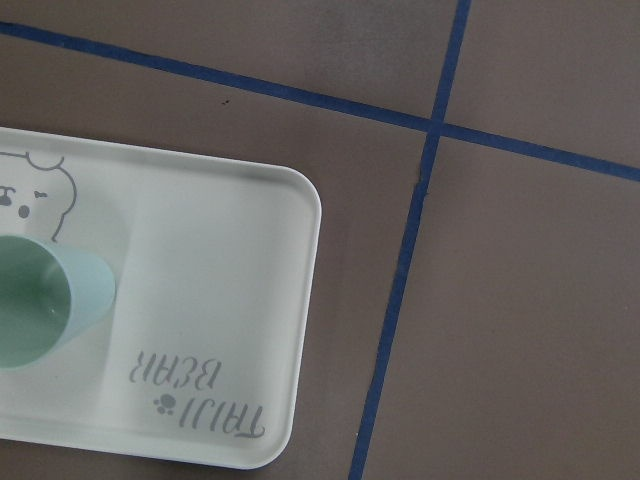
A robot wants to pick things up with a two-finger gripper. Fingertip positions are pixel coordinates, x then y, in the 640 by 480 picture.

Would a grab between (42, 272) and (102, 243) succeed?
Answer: Yes

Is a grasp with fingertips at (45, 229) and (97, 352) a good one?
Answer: Yes

